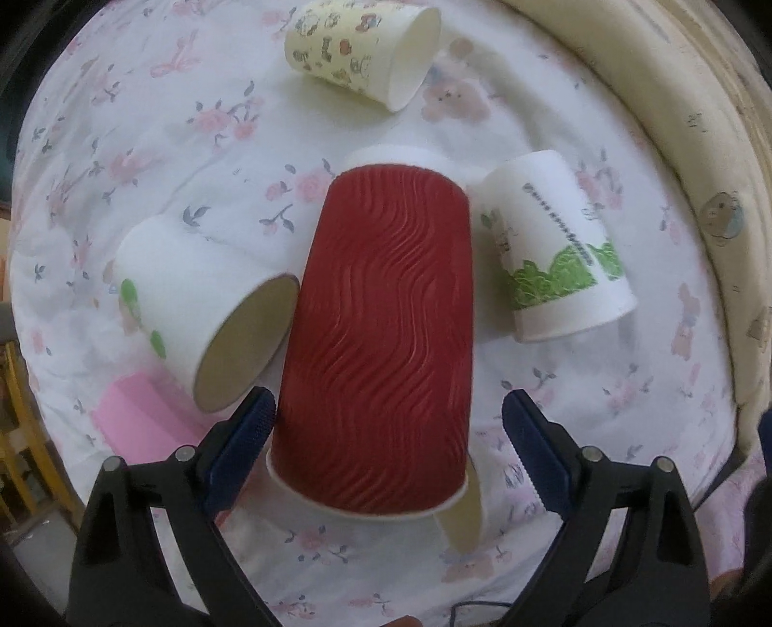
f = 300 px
<question>What's the actual width across the red ribbed paper cup (cm)? Answer in a sentence.</question>
<answer>That'd be about 6 centimetres.</answer>
